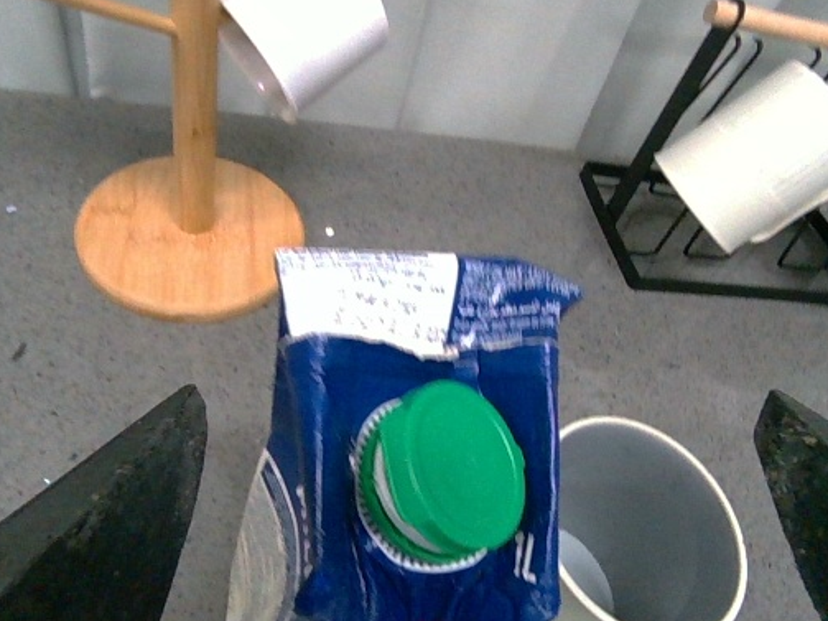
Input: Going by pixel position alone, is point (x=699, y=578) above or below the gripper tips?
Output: Point (x=699, y=578) appears below the gripper tips in the picture.
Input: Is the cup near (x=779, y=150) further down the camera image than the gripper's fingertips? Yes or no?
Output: No.
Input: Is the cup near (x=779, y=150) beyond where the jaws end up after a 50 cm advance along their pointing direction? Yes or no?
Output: No
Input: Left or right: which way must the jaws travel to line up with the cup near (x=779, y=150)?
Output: From what I can see, right.
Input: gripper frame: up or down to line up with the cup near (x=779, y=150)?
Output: It's down.
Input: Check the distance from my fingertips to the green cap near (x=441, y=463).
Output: Distance is 10 mm.
